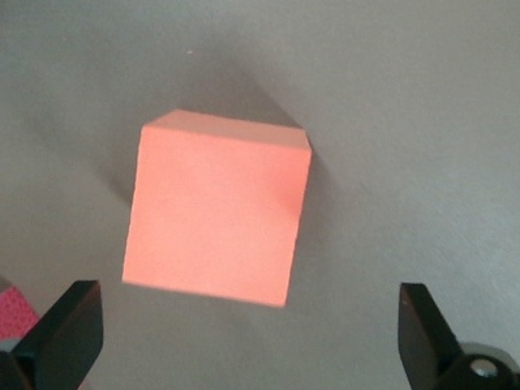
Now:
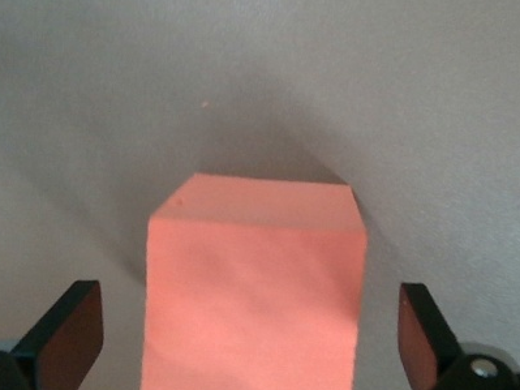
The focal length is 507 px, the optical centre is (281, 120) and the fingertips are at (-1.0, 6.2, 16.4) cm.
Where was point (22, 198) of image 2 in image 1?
[26, 120]
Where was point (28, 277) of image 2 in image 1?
[25, 188]
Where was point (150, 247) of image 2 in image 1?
[141, 151]
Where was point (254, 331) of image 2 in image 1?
[218, 223]
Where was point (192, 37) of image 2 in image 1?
out of view
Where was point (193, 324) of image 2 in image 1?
[169, 216]
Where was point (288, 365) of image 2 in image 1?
[243, 251]
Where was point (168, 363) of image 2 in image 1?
[147, 244]
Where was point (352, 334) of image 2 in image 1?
[294, 229]
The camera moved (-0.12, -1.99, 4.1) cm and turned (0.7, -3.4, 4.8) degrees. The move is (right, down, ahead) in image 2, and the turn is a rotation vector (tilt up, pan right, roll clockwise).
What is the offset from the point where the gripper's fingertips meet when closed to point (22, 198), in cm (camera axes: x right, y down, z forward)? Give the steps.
Same point in image 1: (26, 120)
Lens distortion: small
Corrected for the turn = (26, 120) rotated by (-0.7, 3.4, -4.8) degrees = (64, 146)
Disparity in y = 146 - 198 = -52 px
Pixels from centre = 146 - 120 = 26 px
Depth = (focal length × move down - pixels from centre × move ahead) / disparity = (507 × (-1.99) - 26 × 4.1) / (-52) = (-1008.93 - 106.6) / (-52) = -1115.53 / (-52) = 21.5 cm
Right of the camera = (x - centre x) × depth / focal length = (22 - 281) × 21.5 / 507 = -11.0 cm
Down from the camera = (y - centre y) × depth / focal length = (198 - 120) × 21.5 / 507 = 3.3 cm
Offset = (right, down, depth) - fingertips = (-11.0, 3.3, 21.5) - (-1.0, 6.2, 16.4) = (-10.0, -2.9, 5.1) cm
Between the fingers? no
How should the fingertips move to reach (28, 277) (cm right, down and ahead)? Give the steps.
Same point in image 1: (25, 188)
Lens distortion: small
Corrected for the turn = (25, 188) rotated by (-0.7, 3.4, -4.8) degrees = (68, 212)
Disparity in y = 212 - 277 = -65 px
Pixels from centre = 212 - 120 = 92 px
Depth = (focal length × move down - pixels from centre × move ahead) / disparity = (507 × (-1.99) - 92 × 4.1) / (-65) = (-1008.93 - 377.2) / (-65) = -1386.13 / (-65) = 21.3 cm
Right of the camera = (x - centre x) × depth / focal length = (28 - 281) × 21.3 / 507 = -10.6 cm
Down from the camera = (y - centre y) × depth / focal length = (277 - 120) × 21.3 / 507 = 6.6 cm
Offset = (right, down, depth) - fingertips = (-10.6, 6.6, 21.3) - (-1.0, 6.2, 16.4) = (-9.6, 0.4, 4.9) cm
Between the fingers? no
